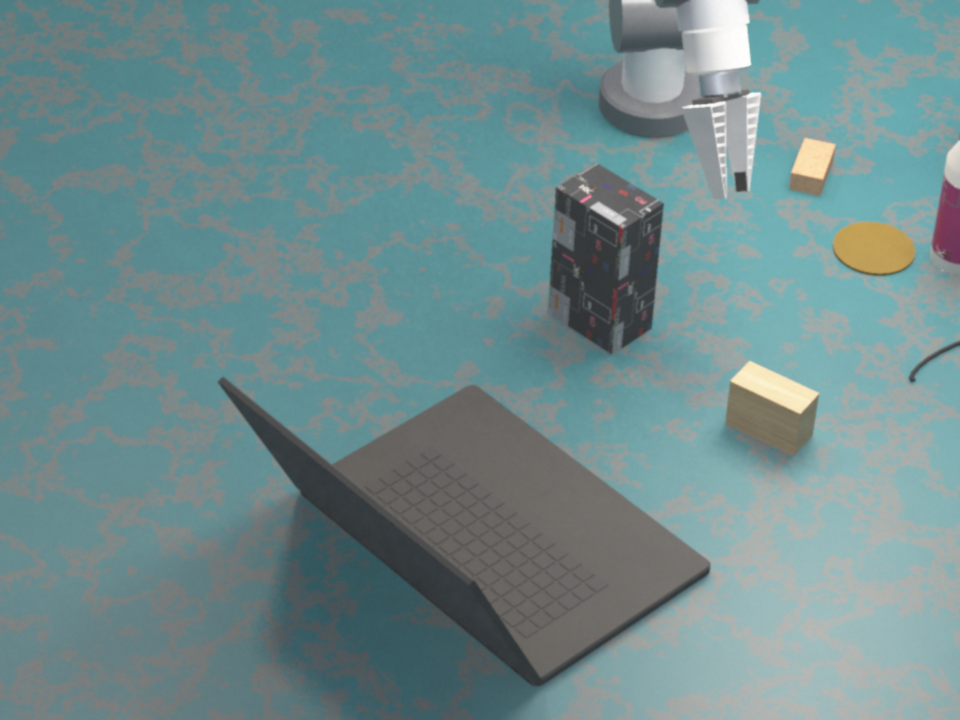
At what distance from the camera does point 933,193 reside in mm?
3321

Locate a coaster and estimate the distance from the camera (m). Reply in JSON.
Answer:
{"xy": [874, 248], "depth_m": 3.233}

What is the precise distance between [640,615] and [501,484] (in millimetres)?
224

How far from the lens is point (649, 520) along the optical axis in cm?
287.5

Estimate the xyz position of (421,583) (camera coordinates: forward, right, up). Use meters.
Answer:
(2.750, -0.057, -0.217)

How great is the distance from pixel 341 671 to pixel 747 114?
0.746m

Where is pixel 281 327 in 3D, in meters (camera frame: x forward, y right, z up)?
(3.100, -0.217, 0.036)

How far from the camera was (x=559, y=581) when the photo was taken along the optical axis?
280.4cm

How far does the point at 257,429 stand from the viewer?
2.771m

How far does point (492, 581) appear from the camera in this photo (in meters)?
2.801

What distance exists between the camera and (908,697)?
272.1 cm

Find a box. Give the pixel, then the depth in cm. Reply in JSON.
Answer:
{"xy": [604, 257], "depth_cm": 301.3}

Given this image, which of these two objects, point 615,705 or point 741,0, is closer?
point 615,705

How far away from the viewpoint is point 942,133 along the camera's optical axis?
341.0 cm

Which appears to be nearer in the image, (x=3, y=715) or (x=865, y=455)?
(x=3, y=715)

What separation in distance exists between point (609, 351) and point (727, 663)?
46.4cm

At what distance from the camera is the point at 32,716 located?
2666 mm

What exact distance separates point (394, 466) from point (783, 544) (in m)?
0.407

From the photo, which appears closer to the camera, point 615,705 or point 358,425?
point 615,705
